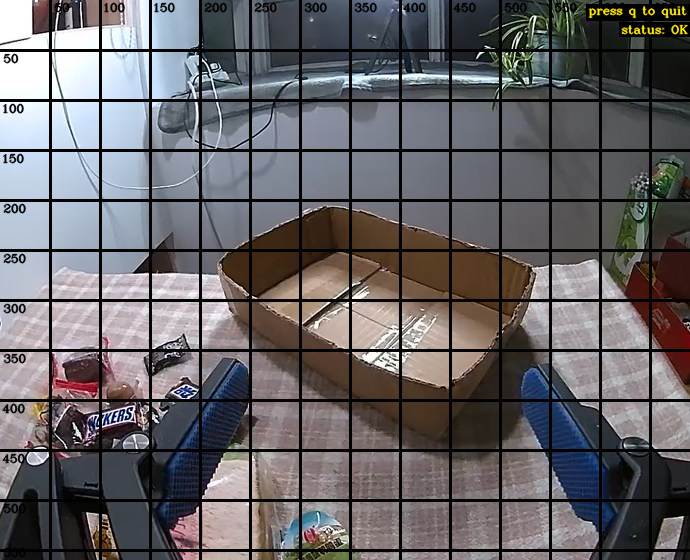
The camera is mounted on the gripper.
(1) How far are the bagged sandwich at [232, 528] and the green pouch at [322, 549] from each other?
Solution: 0.050 m
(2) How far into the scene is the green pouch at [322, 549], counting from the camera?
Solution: 0.173 m
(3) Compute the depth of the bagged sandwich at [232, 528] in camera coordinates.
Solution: 0.173 m
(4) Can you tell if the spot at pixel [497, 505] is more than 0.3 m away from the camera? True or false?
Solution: false
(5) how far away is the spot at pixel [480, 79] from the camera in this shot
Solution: 0.630 m
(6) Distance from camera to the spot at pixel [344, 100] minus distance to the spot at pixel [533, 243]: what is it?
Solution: -0.111 m
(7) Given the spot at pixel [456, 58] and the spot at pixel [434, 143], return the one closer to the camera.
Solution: the spot at pixel [434, 143]
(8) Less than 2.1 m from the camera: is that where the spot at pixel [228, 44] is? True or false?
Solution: true
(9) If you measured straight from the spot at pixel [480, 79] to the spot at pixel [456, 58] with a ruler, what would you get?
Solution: 0.797 m
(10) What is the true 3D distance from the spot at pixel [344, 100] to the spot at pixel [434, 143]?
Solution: 0.197 m
